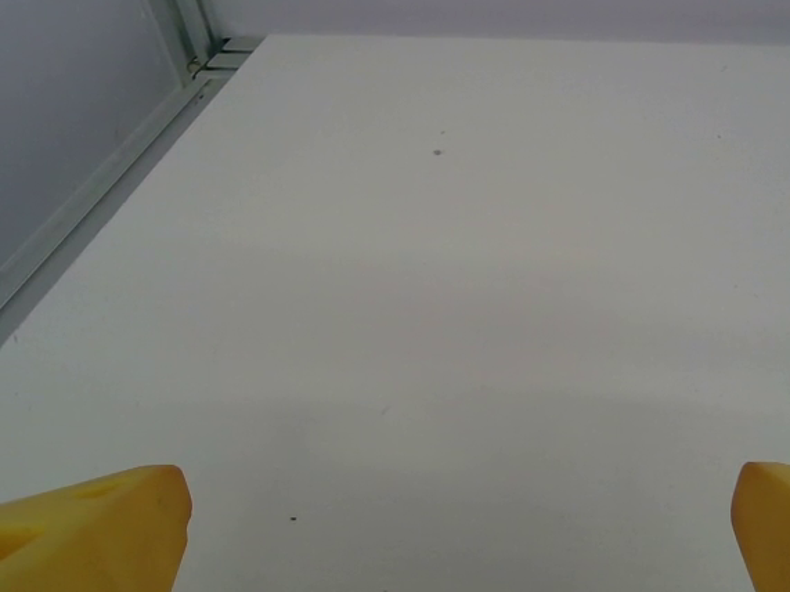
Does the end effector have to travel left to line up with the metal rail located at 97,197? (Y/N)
Y
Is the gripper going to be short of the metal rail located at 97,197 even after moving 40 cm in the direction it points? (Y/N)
N
